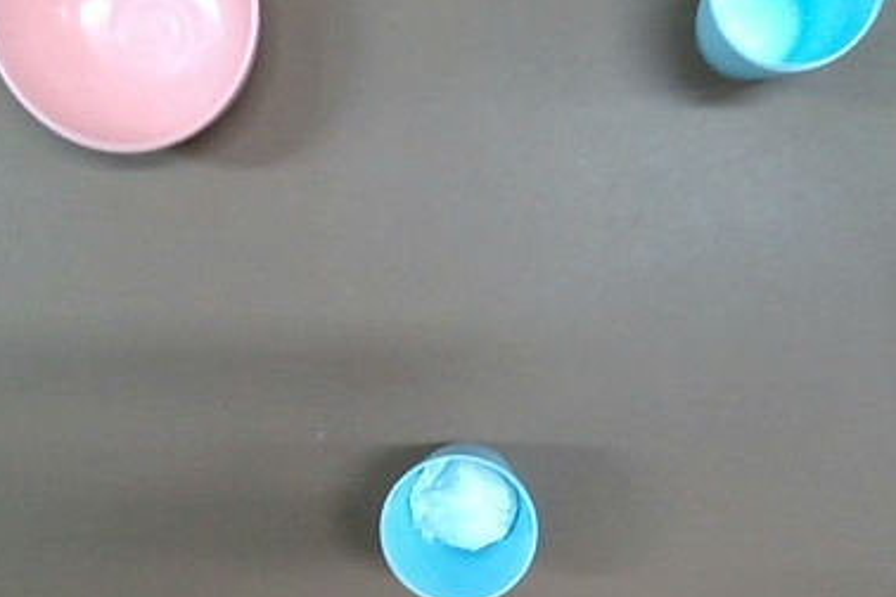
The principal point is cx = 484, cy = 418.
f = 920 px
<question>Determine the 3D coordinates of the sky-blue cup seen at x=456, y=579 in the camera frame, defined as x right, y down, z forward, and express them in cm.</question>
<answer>(-1.6, 8.8, 50.2)</answer>
